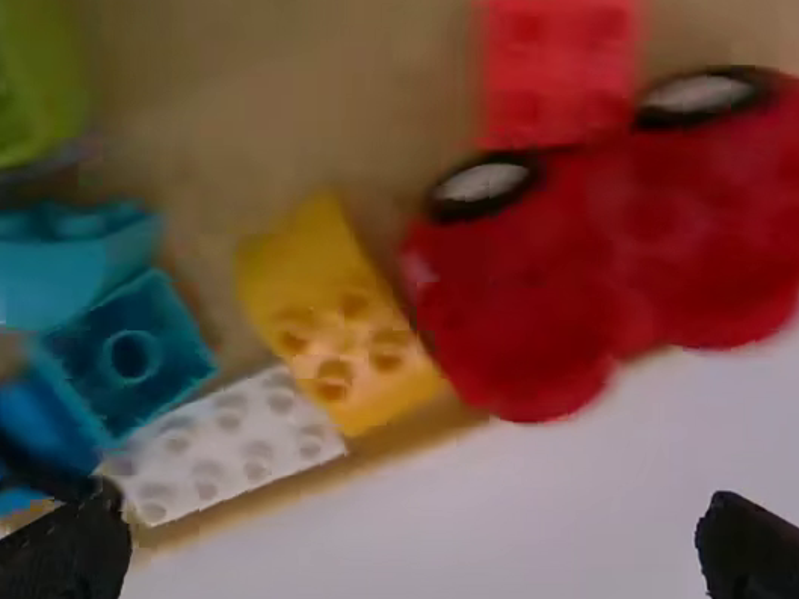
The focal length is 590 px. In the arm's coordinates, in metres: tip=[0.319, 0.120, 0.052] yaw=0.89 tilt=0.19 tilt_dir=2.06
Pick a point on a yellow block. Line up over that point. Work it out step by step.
Yellow block: pixel (337, 314)
Where the gripper would land: (390, 379)
Offset right in the image ~ -0.012 m
Offset up in the image ~ 0.018 m
Image right, in the arm's axes = (cos(yaw), sin(yaw)) = (cos(0.89), sin(0.89)) = (0.629, 0.777)
Image up, in the arm's axes = (-sin(yaw), cos(yaw)) = (-0.777, 0.629)
Move = offset right * image right + offset up * image up = -0.012 * (0.629, 0.777) + 0.018 * (-0.777, 0.629) = (-0.022, 0.002) m
Goal = tip + move = (0.319, 0.120) + (-0.022, 0.002) = (0.297, 0.122) m
Length of the move = sqrt((-0.022)**2 + 0.002**2) = 0.022 m
Lined up before moving (within 0.02 m)? 0.022 >= 0.02, so no
